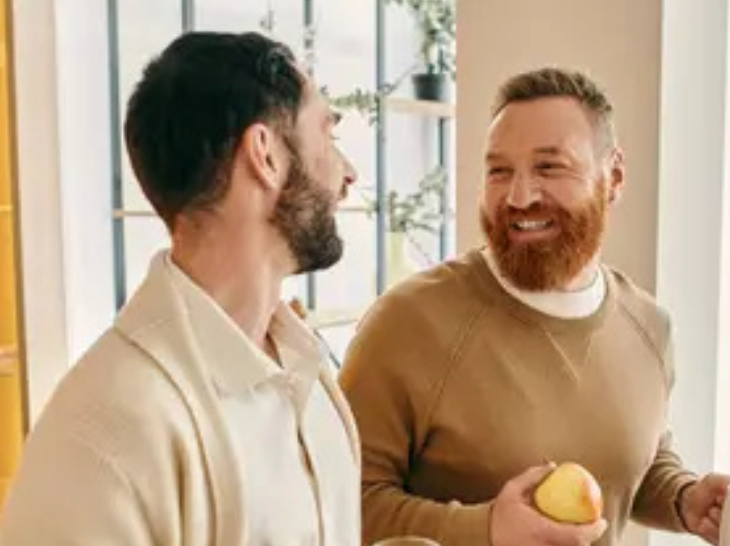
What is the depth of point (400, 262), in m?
4.09
